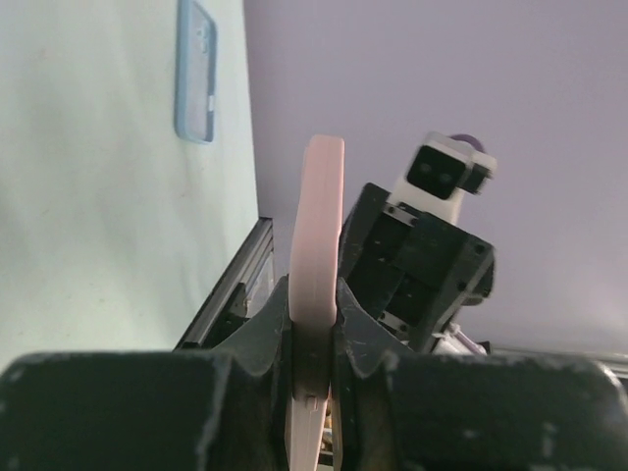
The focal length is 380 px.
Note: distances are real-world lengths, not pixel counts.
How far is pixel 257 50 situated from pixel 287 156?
0.645 feet

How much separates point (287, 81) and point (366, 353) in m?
0.690

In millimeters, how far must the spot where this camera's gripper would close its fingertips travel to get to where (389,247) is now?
163

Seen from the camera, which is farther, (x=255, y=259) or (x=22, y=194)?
(x=255, y=259)

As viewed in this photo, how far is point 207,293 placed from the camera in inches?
21.43

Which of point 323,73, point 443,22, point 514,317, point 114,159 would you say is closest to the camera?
point 114,159

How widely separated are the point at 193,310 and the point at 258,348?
456 millimetres

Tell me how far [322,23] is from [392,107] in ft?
0.609

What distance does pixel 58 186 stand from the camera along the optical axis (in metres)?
0.265

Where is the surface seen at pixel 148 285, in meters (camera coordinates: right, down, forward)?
(-0.173, 0.047, 0.390)

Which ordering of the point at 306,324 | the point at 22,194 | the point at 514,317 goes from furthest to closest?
the point at 514,317 > the point at 22,194 > the point at 306,324

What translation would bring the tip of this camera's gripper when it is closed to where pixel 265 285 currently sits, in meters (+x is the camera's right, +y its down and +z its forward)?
(-0.112, 0.084, 0.692)

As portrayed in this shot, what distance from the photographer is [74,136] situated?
275mm

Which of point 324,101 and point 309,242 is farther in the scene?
point 324,101

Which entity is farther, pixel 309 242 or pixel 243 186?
pixel 243 186

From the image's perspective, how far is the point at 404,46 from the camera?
0.638 meters

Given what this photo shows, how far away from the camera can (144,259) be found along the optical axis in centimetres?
38.0

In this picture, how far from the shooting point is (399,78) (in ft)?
2.177

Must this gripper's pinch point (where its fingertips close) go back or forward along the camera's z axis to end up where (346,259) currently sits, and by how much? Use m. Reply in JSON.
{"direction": "forward", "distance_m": 0.120}

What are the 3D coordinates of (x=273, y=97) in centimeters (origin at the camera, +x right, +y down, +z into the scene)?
(-8.2, -26.1, 70.8)

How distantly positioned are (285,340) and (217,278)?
0.511 m

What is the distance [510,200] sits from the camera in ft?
2.436

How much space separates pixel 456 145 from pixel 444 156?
0.055 feet

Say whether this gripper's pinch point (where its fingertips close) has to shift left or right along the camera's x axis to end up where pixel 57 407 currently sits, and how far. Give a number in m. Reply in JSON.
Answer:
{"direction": "left", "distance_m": 0.020}

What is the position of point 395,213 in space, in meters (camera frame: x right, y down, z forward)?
(0.063, -0.020, 0.310)

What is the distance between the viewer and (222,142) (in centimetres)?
54.9

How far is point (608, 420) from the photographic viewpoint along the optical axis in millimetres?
31
